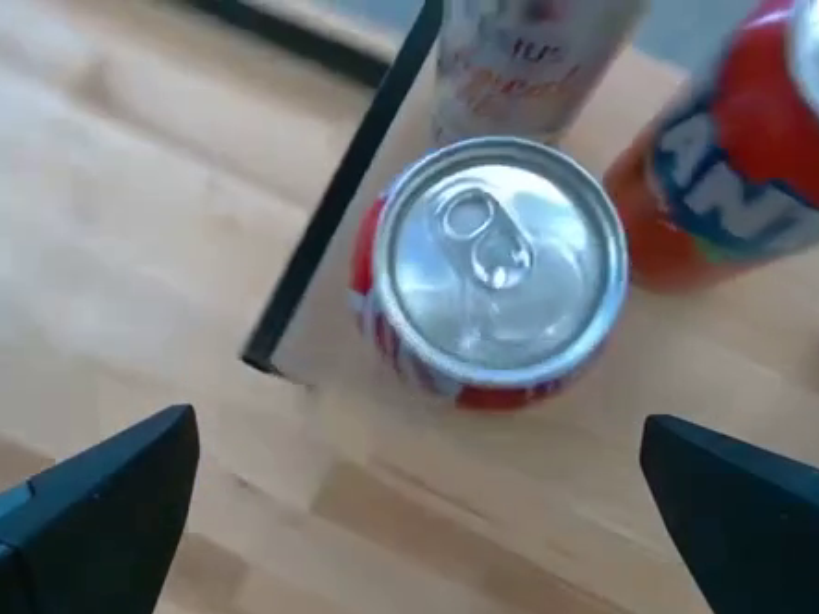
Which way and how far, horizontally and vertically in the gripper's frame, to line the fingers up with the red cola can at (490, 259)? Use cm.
Right by 1.4 centimetres, then up by 2.5 centimetres
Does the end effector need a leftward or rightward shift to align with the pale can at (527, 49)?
Right
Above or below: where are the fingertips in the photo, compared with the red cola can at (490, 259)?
Below
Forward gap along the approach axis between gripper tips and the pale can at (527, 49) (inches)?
3.3 inches
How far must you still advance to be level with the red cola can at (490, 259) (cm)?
3.2 centimetres
